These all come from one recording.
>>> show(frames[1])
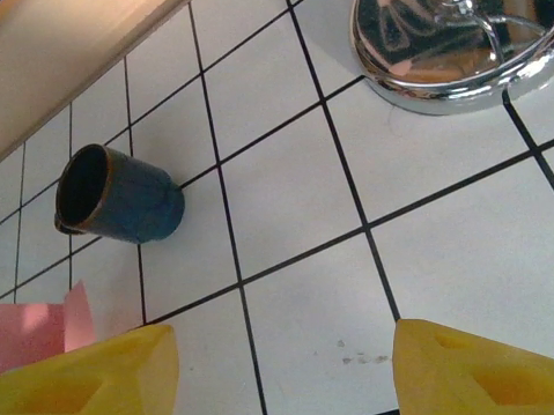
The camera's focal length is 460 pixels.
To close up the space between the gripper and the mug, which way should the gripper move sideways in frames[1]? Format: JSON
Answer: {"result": "left"}
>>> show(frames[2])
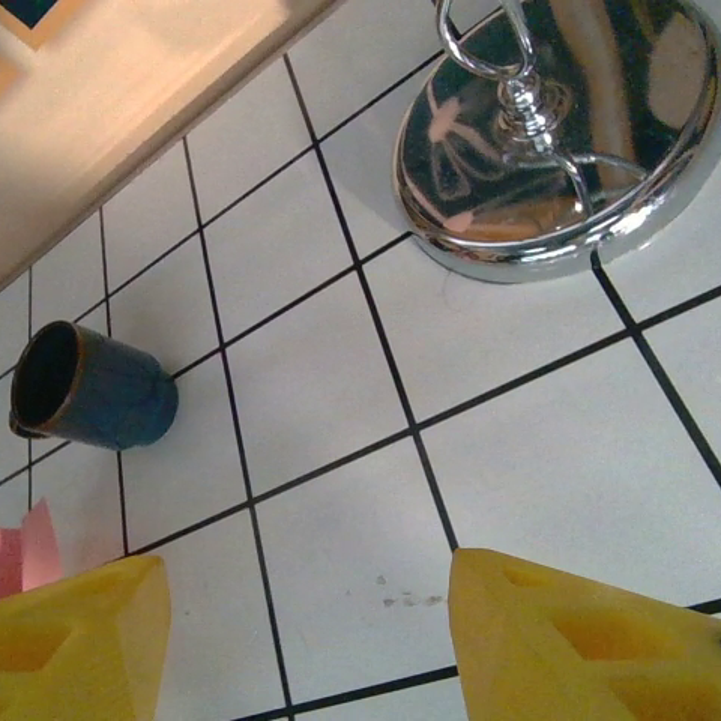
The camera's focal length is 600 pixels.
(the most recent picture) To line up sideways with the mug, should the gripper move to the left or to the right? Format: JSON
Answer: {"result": "left"}
